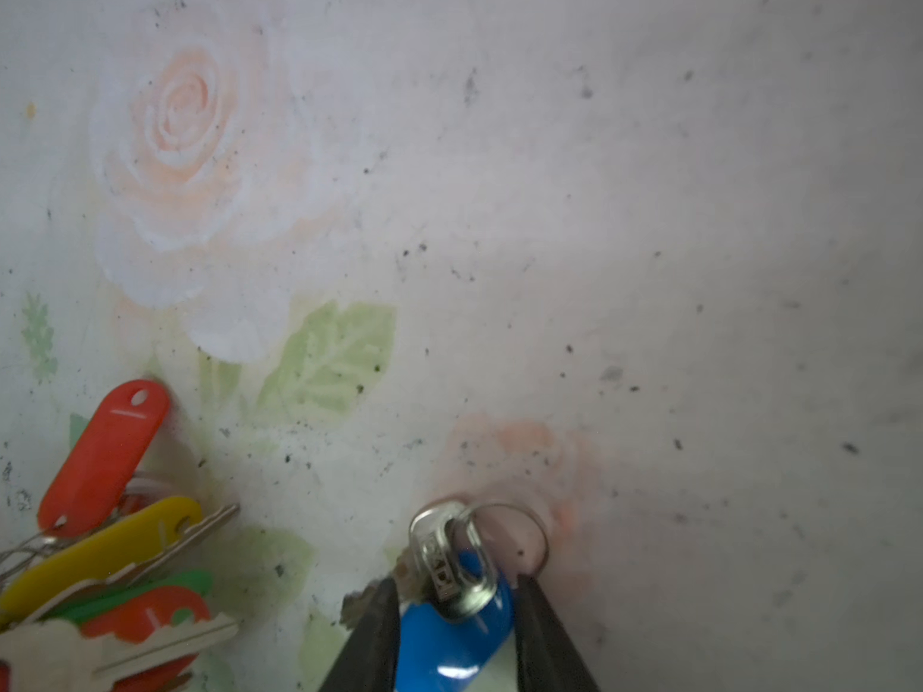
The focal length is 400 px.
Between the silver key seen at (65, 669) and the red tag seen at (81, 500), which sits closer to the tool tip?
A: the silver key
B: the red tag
A: the silver key
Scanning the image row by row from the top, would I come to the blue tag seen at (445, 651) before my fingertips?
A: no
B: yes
A: no
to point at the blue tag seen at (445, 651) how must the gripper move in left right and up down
0.001 meters to the left; 0.011 meters down
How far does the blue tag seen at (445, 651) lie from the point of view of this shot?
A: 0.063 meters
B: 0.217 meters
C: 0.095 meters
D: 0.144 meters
C: 0.095 meters
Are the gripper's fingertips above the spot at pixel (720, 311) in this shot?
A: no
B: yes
A: no
